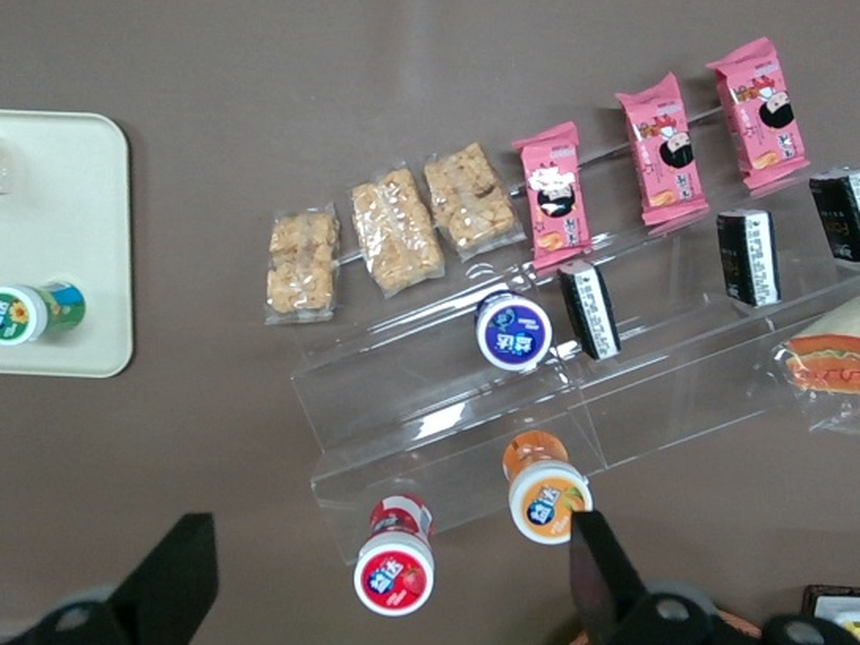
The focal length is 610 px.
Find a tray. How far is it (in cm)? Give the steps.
Pixel: (59, 228)
Endpoints: (28, 111), (28, 373)
Apparent size = 373 − 111 = 262 px
Physical size ≈ 26.8 cm
Depth = focal length × physical size / apparent size = 610 × 26.8 / 262 = 62.4 cm
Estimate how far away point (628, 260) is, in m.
0.612
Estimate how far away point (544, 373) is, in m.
0.630
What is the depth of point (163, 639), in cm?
11.2
